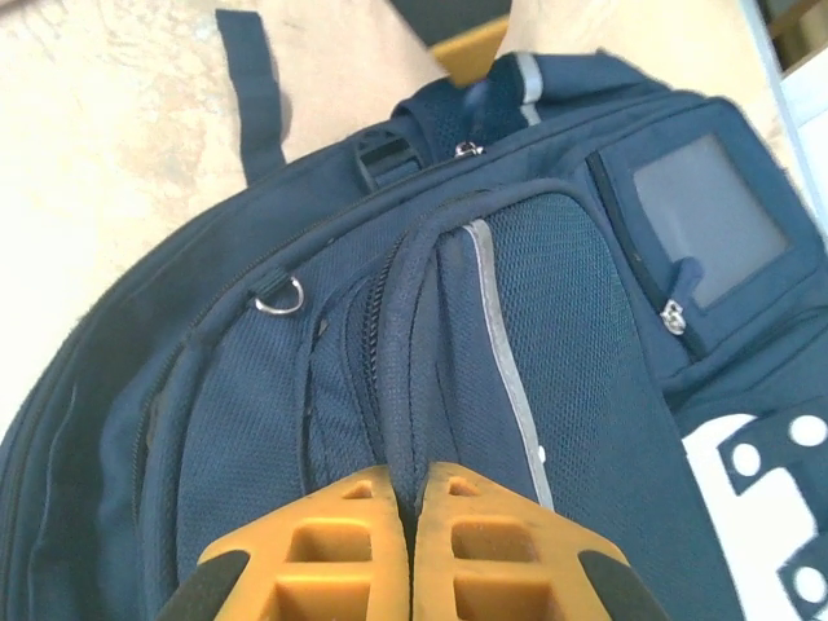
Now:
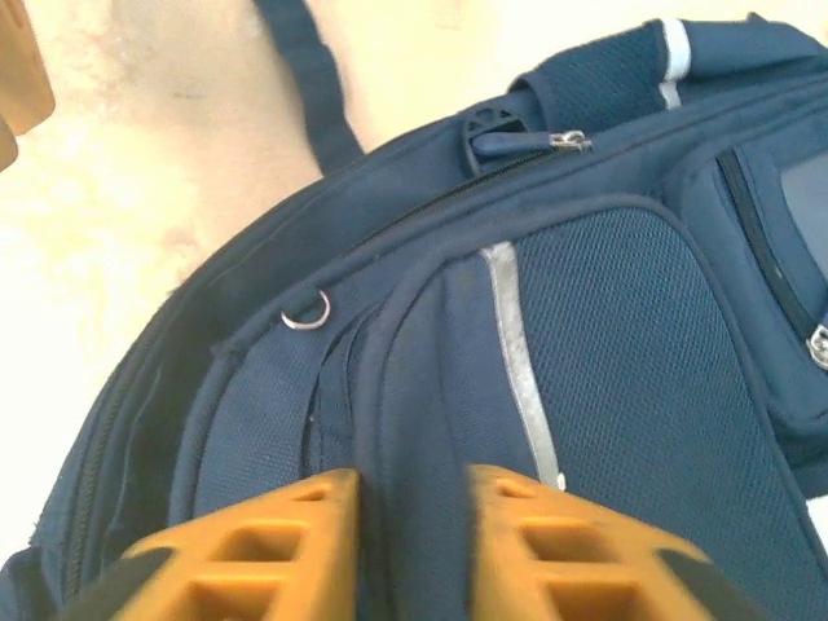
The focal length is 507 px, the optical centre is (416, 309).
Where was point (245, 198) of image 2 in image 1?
[325, 108]
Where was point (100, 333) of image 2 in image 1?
[198, 169]
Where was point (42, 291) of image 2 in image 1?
[160, 129]
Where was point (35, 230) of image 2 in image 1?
[164, 86]
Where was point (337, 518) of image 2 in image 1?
on the gripper
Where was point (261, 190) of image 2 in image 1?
[338, 106]
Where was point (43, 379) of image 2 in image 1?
[148, 189]
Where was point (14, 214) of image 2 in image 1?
[151, 70]
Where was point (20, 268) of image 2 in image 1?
[147, 108]
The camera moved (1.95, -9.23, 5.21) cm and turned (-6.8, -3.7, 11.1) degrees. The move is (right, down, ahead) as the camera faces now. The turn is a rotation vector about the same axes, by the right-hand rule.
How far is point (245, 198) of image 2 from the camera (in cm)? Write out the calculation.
In image 1: (325, 108)
Lens distortion: small
Corrected for the turn = (325, 108) rotated by (6.8, 3.7, -11.1) degrees = (310, 58)
Parallax in y = 58 - 198 = -140 px
Pixels from centre = 58 - 309 = -251 px
Depth = (focal length * move down - pixels from centre * move ahead) / parallax = (507 * (-9.23) - (-251) * 5.21) / (-140) = (-4679.61 - (-1307.71)) / (-140) = -3371.9 / (-140) = 24.1 cm
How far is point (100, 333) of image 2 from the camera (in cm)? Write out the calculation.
In image 1: (198, 169)
Lens distortion: small
Corrected for the turn = (198, 169) rotated by (6.8, 3.7, -11.1) degrees = (200, 150)
Parallax in y = 150 - 333 = -183 px
Pixels from centre = 150 - 309 = -159 px
Depth = (focal length * move down - pixels from centre * move ahead) / parallax = (507 * (-9.23) - (-159) * 5.21) / (-183) = (-4679.61 - (-828.39)) / (-183) = -3851.22 / (-183) = 21.0 cm
